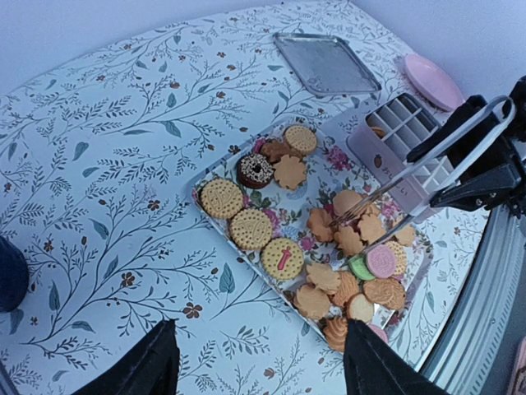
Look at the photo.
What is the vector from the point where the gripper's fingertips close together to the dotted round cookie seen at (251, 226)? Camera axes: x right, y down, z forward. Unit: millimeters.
(-11, -15, 215)
